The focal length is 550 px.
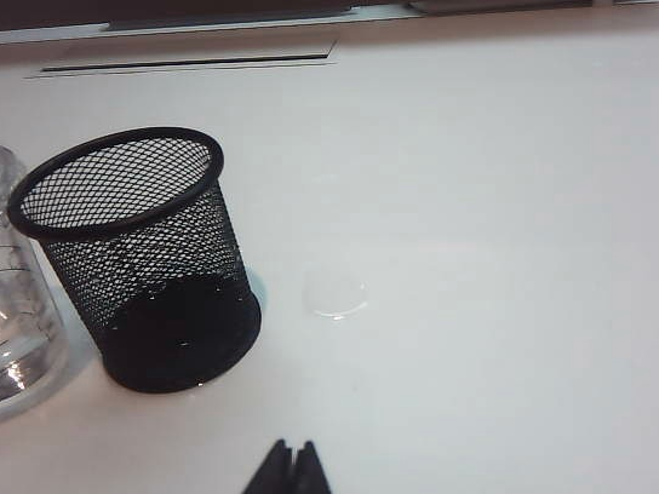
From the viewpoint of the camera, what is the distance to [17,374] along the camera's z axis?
26.4cm

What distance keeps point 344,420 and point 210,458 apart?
59 mm

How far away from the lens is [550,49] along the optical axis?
1.876 feet

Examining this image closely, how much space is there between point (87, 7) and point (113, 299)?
710 millimetres

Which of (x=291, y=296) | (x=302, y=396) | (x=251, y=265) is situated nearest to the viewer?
(x=302, y=396)

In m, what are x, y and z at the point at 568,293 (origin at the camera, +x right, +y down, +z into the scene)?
(0.126, 0.025, 0.287)

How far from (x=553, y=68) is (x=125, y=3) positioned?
1.917ft

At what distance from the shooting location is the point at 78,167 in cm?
26.8

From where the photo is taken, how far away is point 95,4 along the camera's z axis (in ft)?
2.595

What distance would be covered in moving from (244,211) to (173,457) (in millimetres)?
191

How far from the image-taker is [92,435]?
0.832ft

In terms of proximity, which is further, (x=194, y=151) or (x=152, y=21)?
(x=152, y=21)

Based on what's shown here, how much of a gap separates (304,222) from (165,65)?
0.409 metres

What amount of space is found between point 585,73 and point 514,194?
0.226 metres

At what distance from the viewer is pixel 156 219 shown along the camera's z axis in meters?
0.221

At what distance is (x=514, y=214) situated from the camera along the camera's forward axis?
349 millimetres

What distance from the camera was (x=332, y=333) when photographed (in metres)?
0.285

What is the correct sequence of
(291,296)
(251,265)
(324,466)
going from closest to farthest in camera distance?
(324,466) → (291,296) → (251,265)

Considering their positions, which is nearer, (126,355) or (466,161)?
(126,355)

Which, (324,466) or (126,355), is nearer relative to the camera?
(324,466)

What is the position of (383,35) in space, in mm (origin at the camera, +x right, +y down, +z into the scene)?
(66, -258, 674)

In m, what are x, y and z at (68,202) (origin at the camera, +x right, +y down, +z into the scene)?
(-0.121, -0.020, 0.260)

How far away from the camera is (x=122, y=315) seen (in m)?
0.246
